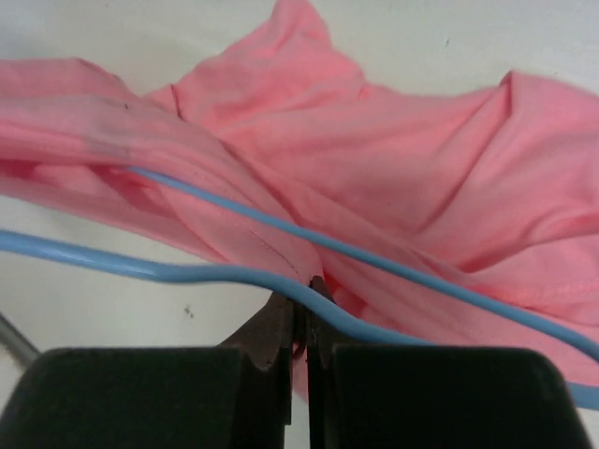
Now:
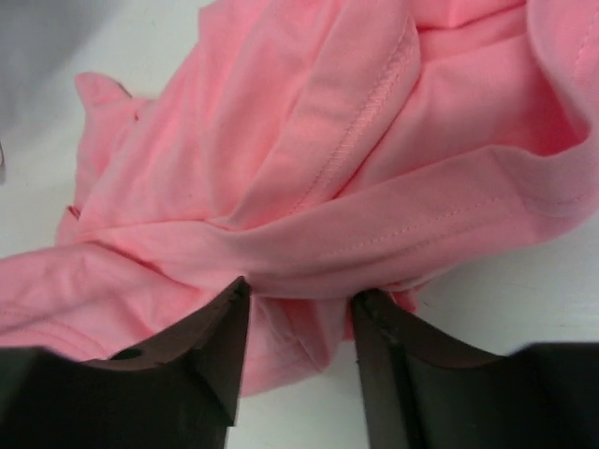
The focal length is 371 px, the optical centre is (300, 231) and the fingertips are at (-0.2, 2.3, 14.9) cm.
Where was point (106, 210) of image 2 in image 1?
[270, 146]
